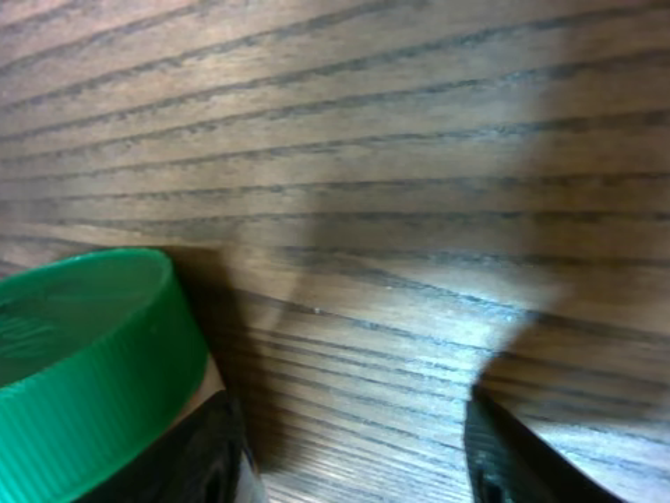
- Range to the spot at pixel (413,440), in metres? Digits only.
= 0.109
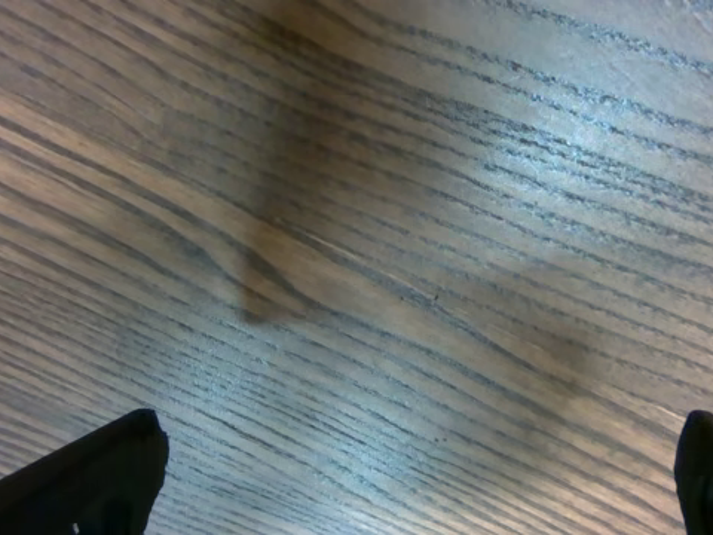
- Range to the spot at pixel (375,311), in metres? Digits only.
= 0.121
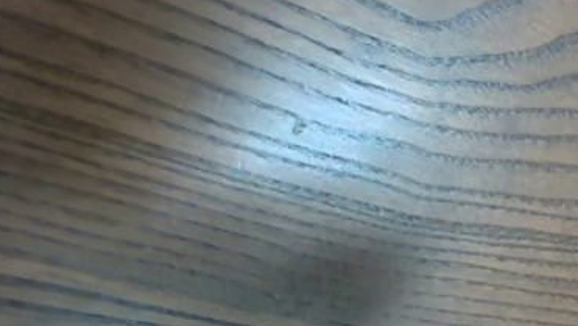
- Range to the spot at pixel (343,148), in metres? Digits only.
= 0.152
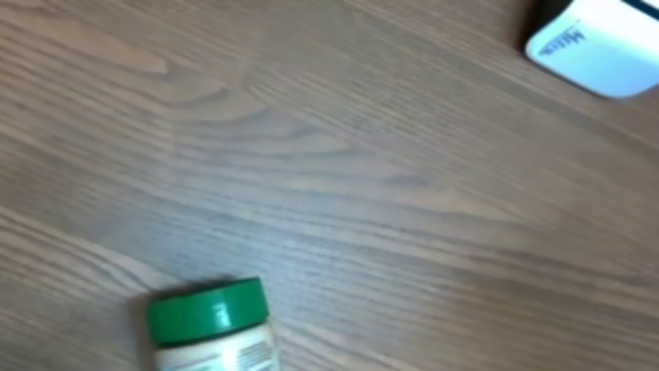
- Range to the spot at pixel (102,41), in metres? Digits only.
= 0.380
